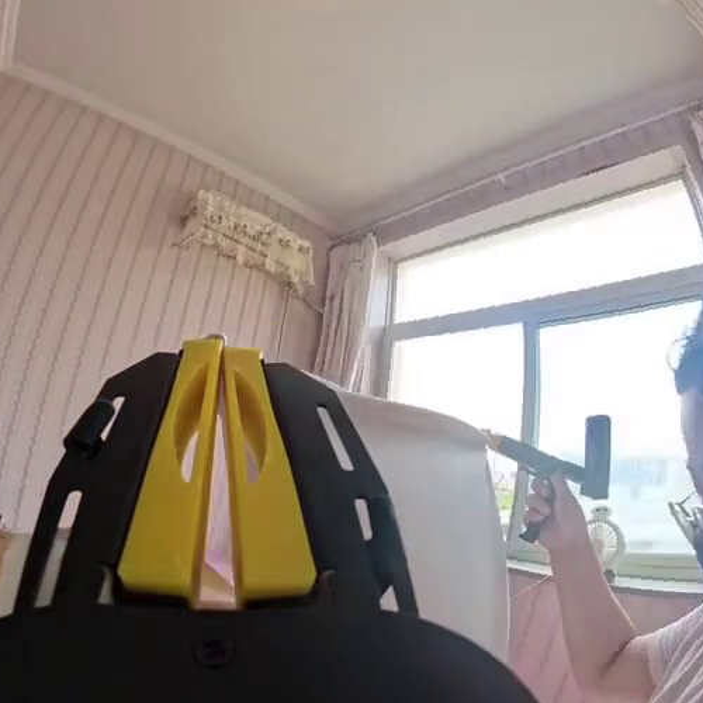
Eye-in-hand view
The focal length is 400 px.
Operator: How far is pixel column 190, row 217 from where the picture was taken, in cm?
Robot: 233.6 cm
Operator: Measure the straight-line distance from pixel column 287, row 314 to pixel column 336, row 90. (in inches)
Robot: 63.9 in
